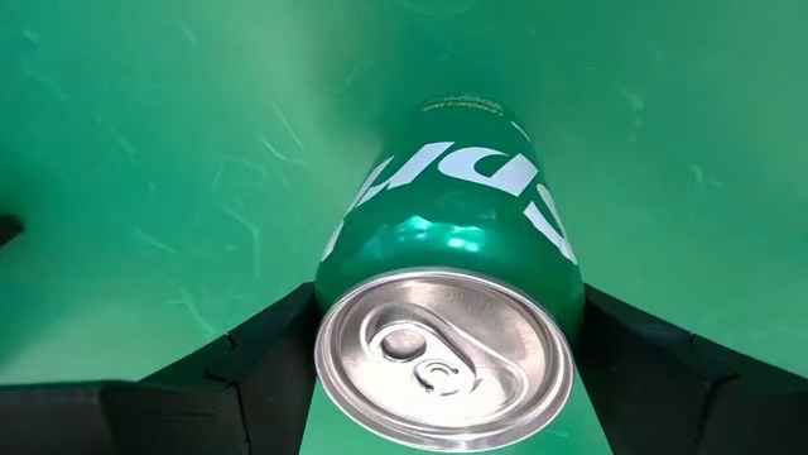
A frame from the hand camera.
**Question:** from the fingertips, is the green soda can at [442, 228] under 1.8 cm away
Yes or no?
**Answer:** no

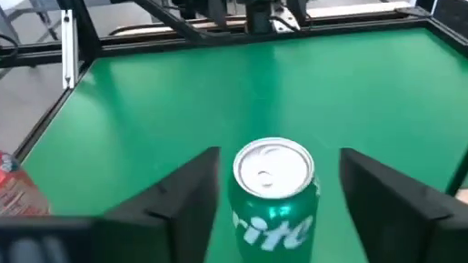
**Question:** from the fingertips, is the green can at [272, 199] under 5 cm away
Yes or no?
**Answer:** no

